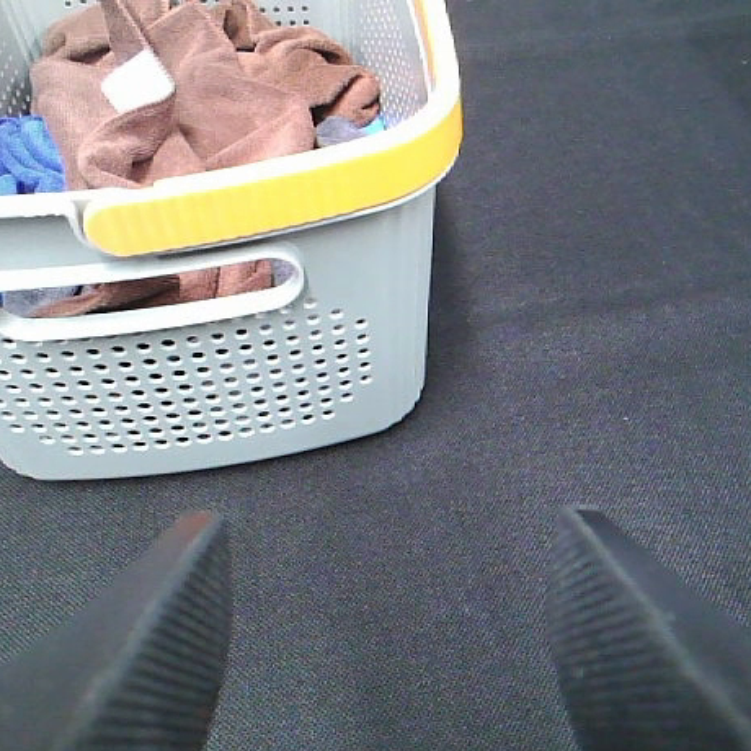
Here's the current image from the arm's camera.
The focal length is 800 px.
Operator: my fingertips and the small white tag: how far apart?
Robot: about 0.396 m
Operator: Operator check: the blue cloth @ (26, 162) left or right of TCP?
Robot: left
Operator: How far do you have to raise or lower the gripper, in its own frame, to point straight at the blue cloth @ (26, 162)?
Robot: up: 0.010 m
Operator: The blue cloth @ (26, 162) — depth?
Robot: about 0.475 m
